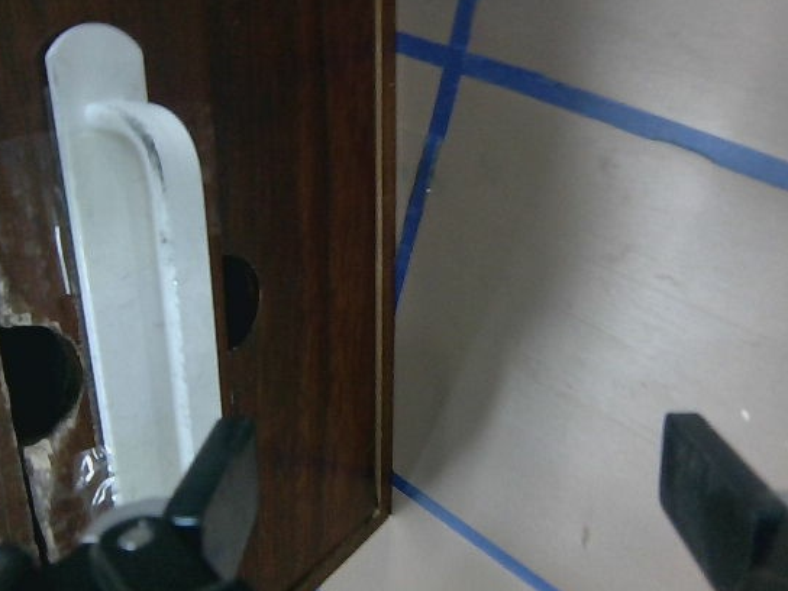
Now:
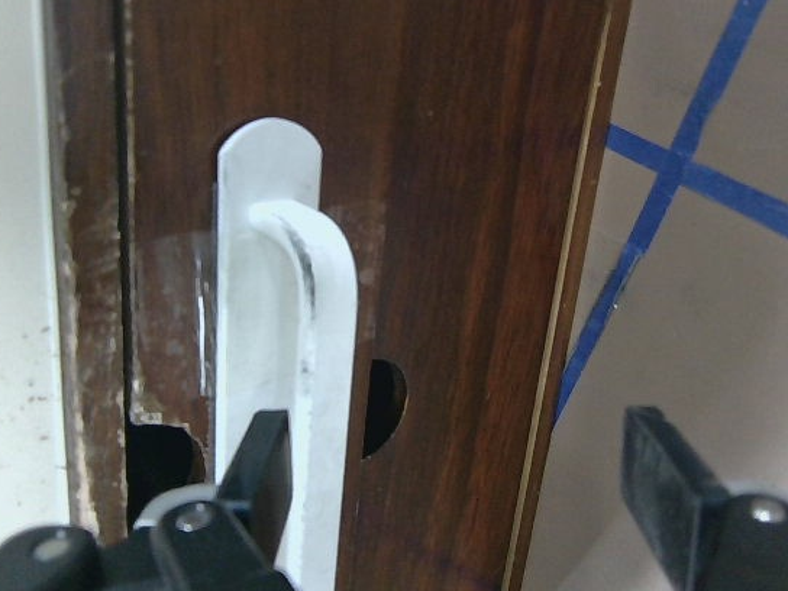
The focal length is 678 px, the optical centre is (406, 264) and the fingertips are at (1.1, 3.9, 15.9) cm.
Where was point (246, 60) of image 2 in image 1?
out of view
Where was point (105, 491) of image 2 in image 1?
out of view
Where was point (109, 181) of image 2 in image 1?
out of view
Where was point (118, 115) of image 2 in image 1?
out of view
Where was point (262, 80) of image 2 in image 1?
out of view
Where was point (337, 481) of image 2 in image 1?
[209, 348]
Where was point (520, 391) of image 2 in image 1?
[361, 279]
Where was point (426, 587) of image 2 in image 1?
[306, 471]
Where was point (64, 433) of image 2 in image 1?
out of view
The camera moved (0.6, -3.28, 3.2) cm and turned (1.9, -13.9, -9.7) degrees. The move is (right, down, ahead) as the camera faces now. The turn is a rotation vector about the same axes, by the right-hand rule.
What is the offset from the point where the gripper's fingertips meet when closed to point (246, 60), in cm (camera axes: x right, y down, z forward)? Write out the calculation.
Same point in image 1: out of view, so can't triangulate
Depth ~ 16.6 cm
Right of the camera = (x - centre x) * depth / focal length = (246 - 406) * 16.6 / 678 = -3.9 cm
Down from the camera = (y - centre y) * depth / focal length = (60 - 264) * 16.6 / 678 = -5.0 cm
From the fingertips = (right, down, depth) - fingertips = (-3.9, -5.0, 16.6) - (1.1, 3.9, 15.9) = (-5.0, -8.9, 0.7) cm
Is that point where the fingertips would close? no
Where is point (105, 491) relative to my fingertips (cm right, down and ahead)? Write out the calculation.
Same point in image 1: out of view, so can't triangulate
Depth ~ 17.6 cm
Right of the camera = (x - centre x) * depth / focal length = (105 - 406) * 17.6 / 678 = -7.8 cm
Down from the camera = (y - centre y) * depth / focal length = (491 - 264) * 17.6 / 678 = 5.9 cm
From the fingertips = (right, down, depth) - fingertips = (-7.8, 5.9, 17.6) - (1.1, 3.9, 15.9) = (-8.9, 2.0, 1.7) cm
Is that point where the fingertips would close? no
